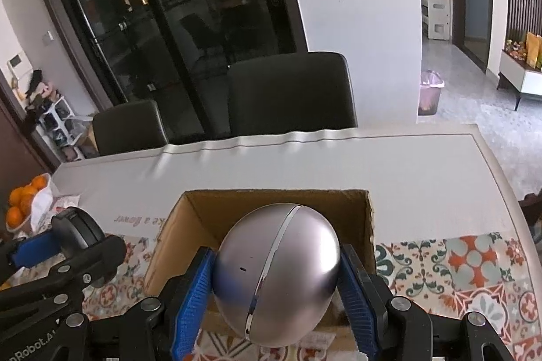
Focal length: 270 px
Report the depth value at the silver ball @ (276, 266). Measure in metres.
0.095 m
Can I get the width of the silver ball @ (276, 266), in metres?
0.049 m
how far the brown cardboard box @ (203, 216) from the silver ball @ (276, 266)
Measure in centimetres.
29.3 cm
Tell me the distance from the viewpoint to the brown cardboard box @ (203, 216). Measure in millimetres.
370 mm
